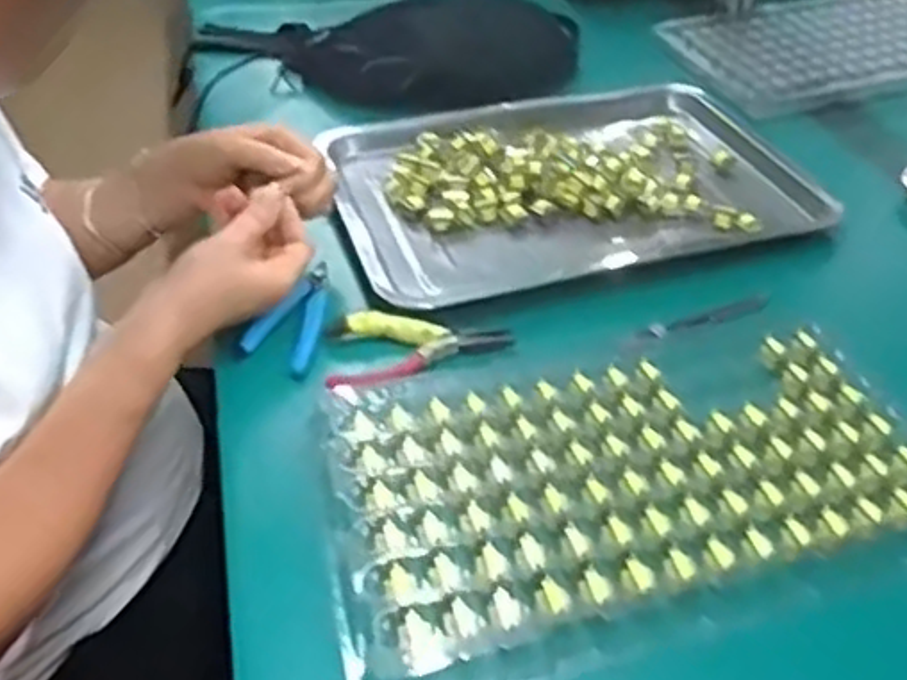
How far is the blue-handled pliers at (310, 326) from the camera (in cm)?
68.7
